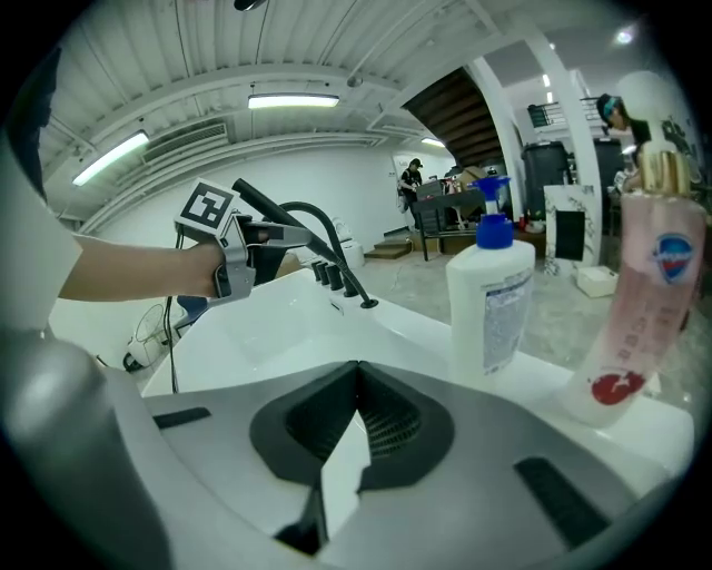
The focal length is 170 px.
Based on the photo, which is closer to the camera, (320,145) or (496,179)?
(496,179)

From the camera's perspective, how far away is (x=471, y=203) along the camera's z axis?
4.898 ft

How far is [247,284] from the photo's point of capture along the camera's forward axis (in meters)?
0.205

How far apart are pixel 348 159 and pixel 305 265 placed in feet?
8.196

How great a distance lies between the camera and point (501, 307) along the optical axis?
10.5 cm

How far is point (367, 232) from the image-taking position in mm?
3628

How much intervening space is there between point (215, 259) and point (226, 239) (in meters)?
0.032

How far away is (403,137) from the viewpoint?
10.858 ft

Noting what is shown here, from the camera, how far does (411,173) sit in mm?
2862

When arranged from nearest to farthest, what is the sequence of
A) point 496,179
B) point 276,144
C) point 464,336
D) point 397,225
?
point 496,179 → point 464,336 → point 276,144 → point 397,225

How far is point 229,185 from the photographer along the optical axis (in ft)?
7.100

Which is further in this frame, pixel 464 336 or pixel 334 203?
pixel 334 203

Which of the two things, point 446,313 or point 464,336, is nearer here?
point 464,336

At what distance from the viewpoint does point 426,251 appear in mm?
2268

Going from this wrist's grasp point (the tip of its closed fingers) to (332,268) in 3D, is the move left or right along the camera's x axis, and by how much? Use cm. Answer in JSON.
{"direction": "left", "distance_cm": 7.7}

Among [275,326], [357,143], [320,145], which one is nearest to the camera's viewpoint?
[275,326]

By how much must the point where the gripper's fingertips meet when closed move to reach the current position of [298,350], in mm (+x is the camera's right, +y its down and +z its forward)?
(-363, 366, 866)

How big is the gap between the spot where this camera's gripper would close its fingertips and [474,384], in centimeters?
14.1

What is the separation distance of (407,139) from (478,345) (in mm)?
5067

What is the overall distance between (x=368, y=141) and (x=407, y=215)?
2.006m

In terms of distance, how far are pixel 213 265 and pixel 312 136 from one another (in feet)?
10.873

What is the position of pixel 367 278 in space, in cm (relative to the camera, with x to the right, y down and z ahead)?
(13.3, -5.7, 231.9)

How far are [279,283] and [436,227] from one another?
2.386 meters

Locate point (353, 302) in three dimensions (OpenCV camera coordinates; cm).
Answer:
(-1.3, 5.1, 43.6)

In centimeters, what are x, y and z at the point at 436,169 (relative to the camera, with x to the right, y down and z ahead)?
(253.5, -365.6, 452.7)

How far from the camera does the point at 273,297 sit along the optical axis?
1.018 meters

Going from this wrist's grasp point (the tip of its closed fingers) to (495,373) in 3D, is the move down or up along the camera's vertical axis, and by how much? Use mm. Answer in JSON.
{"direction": "down", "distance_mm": 38}
